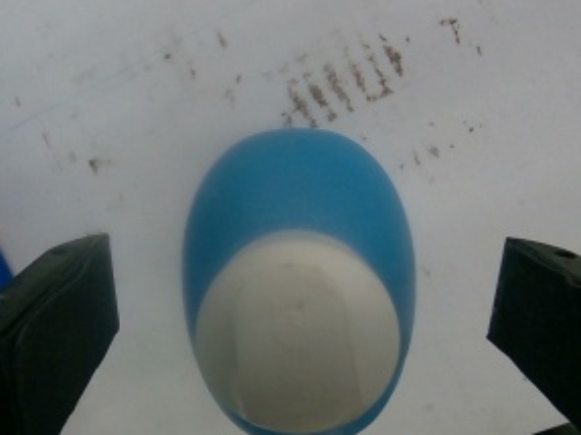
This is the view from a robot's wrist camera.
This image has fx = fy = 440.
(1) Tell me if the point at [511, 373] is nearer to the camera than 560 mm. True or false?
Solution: true
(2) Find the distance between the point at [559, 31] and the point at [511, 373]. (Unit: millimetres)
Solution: 194 mm
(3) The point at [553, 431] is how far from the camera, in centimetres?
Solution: 28.1 cm
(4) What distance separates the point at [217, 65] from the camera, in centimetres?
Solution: 24.6 cm
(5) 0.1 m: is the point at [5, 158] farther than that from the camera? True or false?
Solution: true
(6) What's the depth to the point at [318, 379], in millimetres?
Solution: 61 mm
